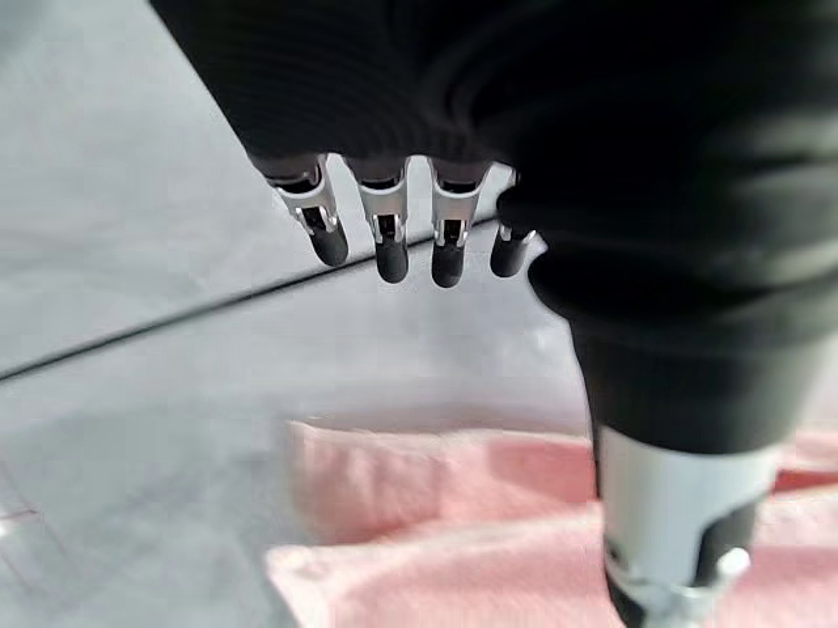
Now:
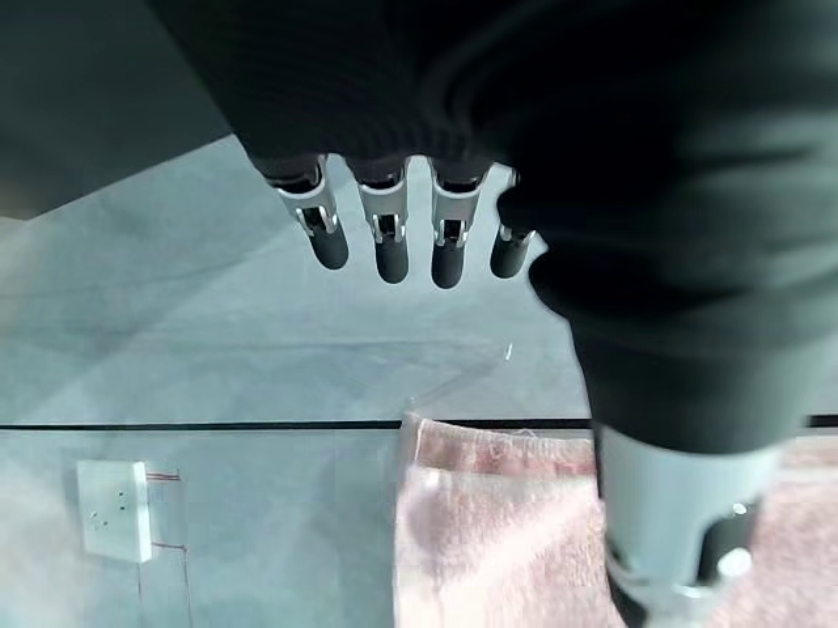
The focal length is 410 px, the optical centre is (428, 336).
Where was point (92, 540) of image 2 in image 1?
out of view
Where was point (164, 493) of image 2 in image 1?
[26, 482]
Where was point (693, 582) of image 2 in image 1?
on the gripper
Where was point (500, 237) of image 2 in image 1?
on the gripper
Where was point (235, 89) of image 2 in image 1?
on the gripper
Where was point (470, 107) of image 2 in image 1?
on the gripper
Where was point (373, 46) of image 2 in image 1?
on the gripper
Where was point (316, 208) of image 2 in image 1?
on the gripper
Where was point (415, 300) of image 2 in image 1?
[214, 204]
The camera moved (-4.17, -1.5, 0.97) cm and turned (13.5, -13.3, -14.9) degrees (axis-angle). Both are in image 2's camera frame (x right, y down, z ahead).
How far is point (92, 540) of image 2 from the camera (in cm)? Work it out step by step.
In image 1: out of view, so can't triangulate
Estimated depth: about 38.6 cm
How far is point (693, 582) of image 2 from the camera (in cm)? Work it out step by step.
In image 1: it moves with the camera, so can't triangulate
Estimated depth: about 9.3 cm
